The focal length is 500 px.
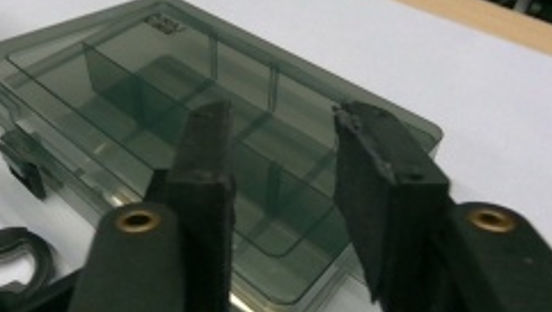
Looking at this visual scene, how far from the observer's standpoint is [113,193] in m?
0.204

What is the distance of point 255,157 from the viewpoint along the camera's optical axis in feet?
0.776

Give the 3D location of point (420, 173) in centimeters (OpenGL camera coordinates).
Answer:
(2.2, -0.2, -7.8)

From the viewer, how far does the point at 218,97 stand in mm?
318

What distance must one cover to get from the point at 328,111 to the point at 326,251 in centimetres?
8.0

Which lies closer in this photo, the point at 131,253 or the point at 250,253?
the point at 131,253

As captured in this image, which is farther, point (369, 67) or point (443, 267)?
point (369, 67)

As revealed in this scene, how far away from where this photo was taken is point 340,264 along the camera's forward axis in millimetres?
195

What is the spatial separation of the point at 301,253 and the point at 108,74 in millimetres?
149

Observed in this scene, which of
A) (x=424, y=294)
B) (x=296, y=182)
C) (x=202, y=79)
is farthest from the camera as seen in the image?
(x=202, y=79)

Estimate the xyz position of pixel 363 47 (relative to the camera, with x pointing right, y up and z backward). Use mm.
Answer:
(64, 81, -370)

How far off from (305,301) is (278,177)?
0.066 metres

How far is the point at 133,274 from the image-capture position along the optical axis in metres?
0.061

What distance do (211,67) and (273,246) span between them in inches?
5.31

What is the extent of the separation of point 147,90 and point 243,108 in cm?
6.8

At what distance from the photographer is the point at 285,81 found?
28.8cm

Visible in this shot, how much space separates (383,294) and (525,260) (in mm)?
24

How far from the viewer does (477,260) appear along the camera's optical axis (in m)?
0.065

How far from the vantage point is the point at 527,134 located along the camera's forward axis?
0.315 meters

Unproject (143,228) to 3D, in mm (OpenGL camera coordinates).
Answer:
(-19, -10, -69)

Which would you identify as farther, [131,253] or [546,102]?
[546,102]

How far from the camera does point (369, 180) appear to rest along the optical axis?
0.273ft

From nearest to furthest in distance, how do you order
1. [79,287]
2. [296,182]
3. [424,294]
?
[79,287], [424,294], [296,182]
